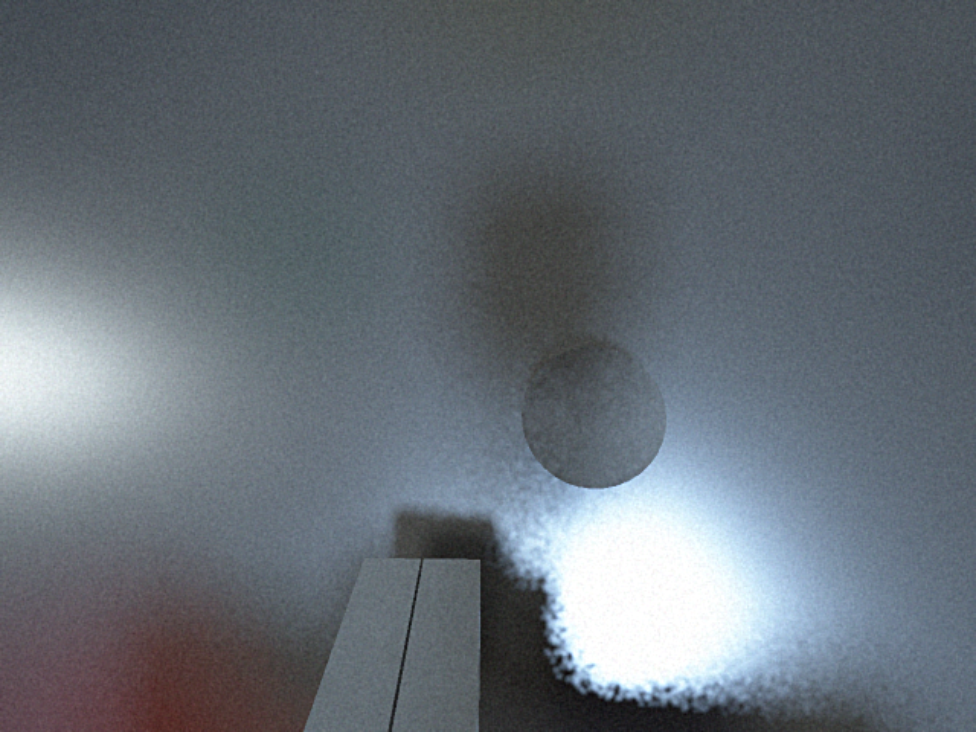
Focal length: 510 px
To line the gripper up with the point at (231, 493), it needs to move 4.3 centimeters to the left.
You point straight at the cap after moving 2.7 centimeters to the right and 3.2 centimeters up.
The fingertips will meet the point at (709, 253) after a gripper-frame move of 5.3 centimeters to the right, 5.5 centimeters up and 3.3 centimeters forward.
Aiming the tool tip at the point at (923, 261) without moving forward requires 8.9 centimeters to the right and 5.5 centimeters up.
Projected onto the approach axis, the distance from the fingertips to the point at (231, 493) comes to 2.4 centimeters.
